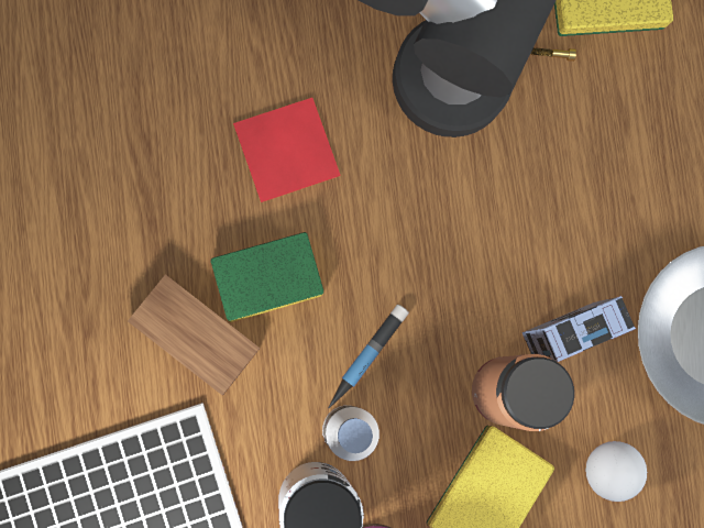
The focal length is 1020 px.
Prompt: Between the sponge @ 267,276 and the spot at 139,505, what's the distance?
[A] 0.14 m
[B] 0.25 m
Response: B

Prompt: How far off is the spot at 139,505 from whoever took this picture?
[A] 0.46 m
[B] 0.95 m
[C] 0.66 m
Response: B

Prompt: What's the range from the camera to the spot at 355,413?
[A] 1.70 m
[B] 0.91 m
Response: B

Prompt: How far from the camera would you say the sponge @ 267,276 is?
[A] 0.23 m
[B] 0.97 m
[C] 0.48 m
Response: B

Prompt: how much behind the jar @ 524,392 is the tile @ 286,150
[A] 1.26 m
[B] 0.14 m
[C] 0.61 m
[D] 0.29 m
Response: B

Prompt: Distance from camera to the spot at 81,94: does it exceed 0.79 m?
[A] Yes
[B] No
Response: A

Prompt: I want to know how far the jar @ 524,392 is from the tile @ 286,150.
[A] 0.50 m
[B] 0.34 m
Response: B

Prompt: please estimate depth for the spot at 301,116
[A] 1.02 m
[B] 0.15 m
[C] 0.53 m
[D] 0.28 m
Response: A

